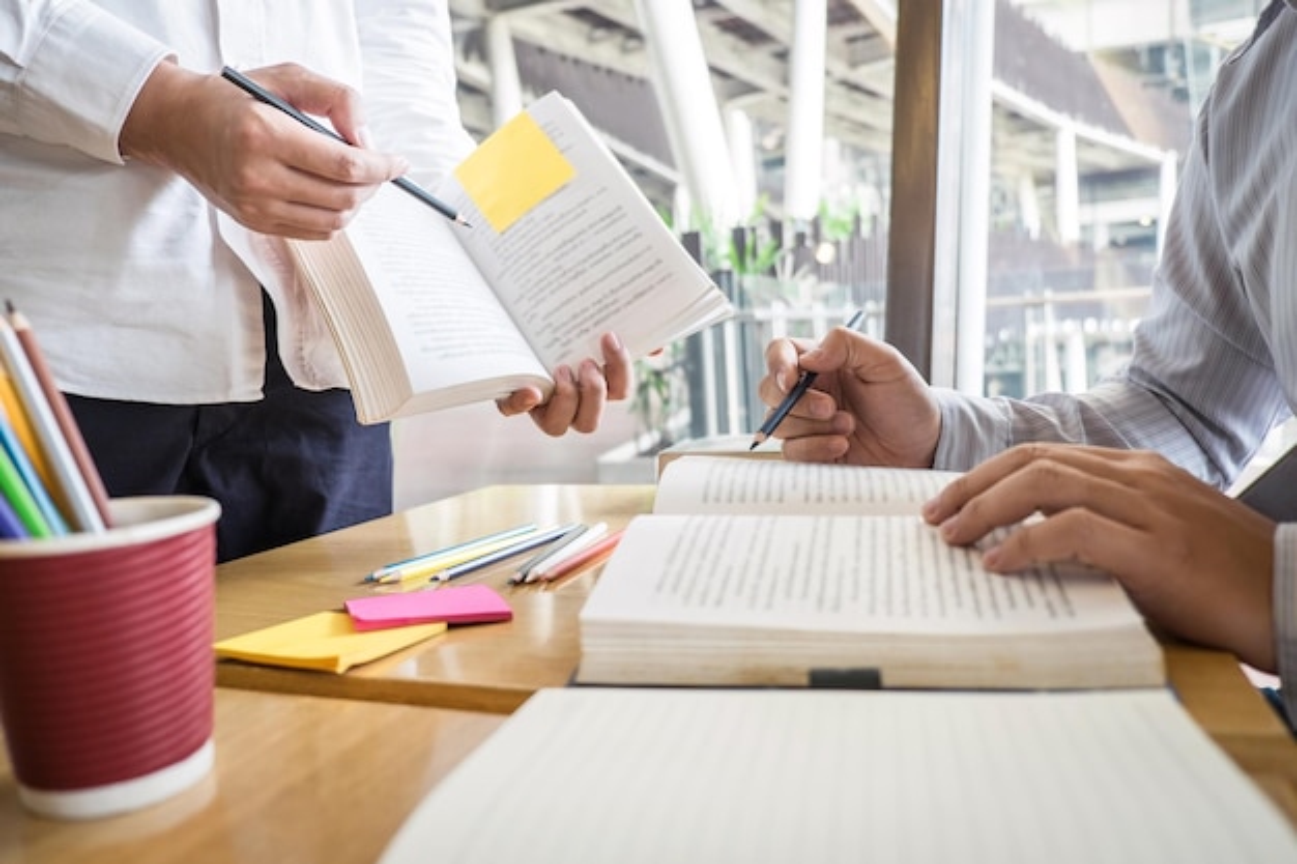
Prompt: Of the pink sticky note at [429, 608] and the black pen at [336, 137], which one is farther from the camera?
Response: black pen

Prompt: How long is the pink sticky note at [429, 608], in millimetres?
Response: 79

